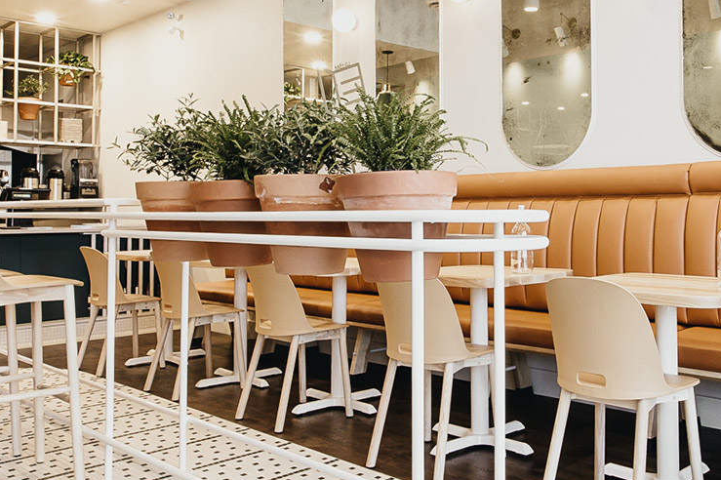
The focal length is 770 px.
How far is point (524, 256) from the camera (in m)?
3.696
